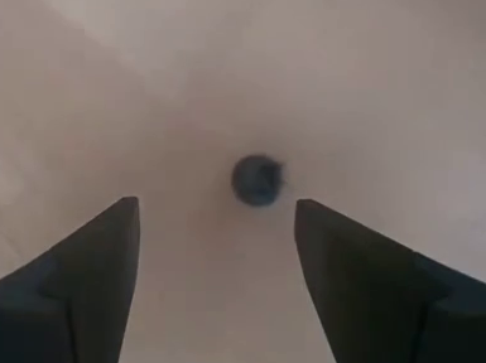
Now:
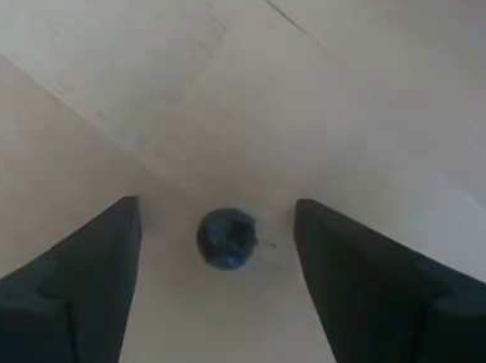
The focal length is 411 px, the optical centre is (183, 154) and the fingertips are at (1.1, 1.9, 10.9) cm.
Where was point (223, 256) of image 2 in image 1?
[254, 194]
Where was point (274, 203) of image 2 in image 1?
[297, 152]
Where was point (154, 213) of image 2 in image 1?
[198, 158]
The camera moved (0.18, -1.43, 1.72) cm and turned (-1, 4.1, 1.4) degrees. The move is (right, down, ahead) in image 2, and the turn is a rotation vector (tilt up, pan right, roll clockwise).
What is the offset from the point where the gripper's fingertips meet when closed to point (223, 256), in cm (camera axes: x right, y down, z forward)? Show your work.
Match in image 1: (254, 194)
Lens distortion: small
With the camera's turn undone = (254, 194) rotated by (1, -4.1, -1.4) degrees = (225, 185)
Disparity in y = 185 − 256 = -71 px
Pixels from centre = 185 − 154 = 31 px
Depth = (focal length × move down − pixels from centre × move ahead) / disparity = (411 × (-1.43) − 31 × 1.72) / (-71) = (-587.73 − 53.32) / (-71) = -641.05 / (-71) = 9.0 cm
Right of the camera = (x − centre x) × depth / focal length = (223 − 183) × 9.0 / 411 = 0.9 cm
Down from the camera = (y − centre y) × depth / focal length = (256 − 154) × 9.0 / 411 = 2.2 cm
Offset = (right, down, depth) − fingertips = (0.9, 2.2, 9.0) − (1.1, 1.9, 10.9) = (-0.2, 0.3, -1.9) cm
Between the fingers? yes
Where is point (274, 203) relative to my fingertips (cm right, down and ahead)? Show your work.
Match in image 1: (297, 152)
Lens distortion: small
With the camera's turn undone = (297, 152) rotated by (1, -4.1, -1.4) degrees = (266, 143)
Disparity in y = 143 − 203 = -60 px
Pixels from centre = 143 − 154 = -11 px
Depth = (focal length × move down − pixels from centre × move ahead) / disparity = (411 × (-1.43) − (-11) × 1.72) / (-60) = (-587.73 − (-18.92)) / (-60) = -568.81 / (-60) = 9.5 cm
Right of the camera = (x − centre x) × depth / focal length = (274 − 183) × 9.5 / 411 = 2.1 cm
Down from the camera = (y − centre y) × depth / focal length = (203 − 154) × 9.5 / 411 = 1.1 cm
Offset = (right, down, depth) − fingertips = (2.1, 1.1, 9.5) − (1.1, 1.9, 10.9) = (1.0, -0.8, -1.4) cm
Between the fingers? maybe
